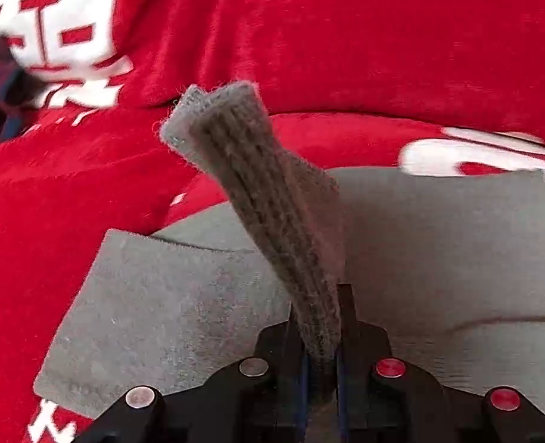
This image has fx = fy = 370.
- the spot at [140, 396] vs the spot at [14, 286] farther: spot at [14, 286]
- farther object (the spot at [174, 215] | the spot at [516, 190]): spot at [174, 215]
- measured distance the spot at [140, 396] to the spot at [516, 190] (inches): 10
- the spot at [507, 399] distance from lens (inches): 2
